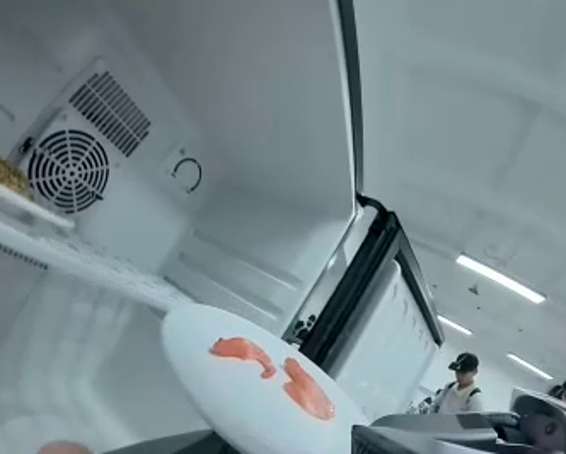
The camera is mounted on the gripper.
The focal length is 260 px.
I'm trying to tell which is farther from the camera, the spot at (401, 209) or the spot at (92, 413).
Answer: the spot at (401, 209)
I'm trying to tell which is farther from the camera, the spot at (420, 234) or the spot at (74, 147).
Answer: the spot at (420, 234)
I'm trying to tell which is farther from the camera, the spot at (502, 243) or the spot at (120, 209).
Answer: the spot at (502, 243)
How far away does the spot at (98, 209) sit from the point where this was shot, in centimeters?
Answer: 25.5 centimetres
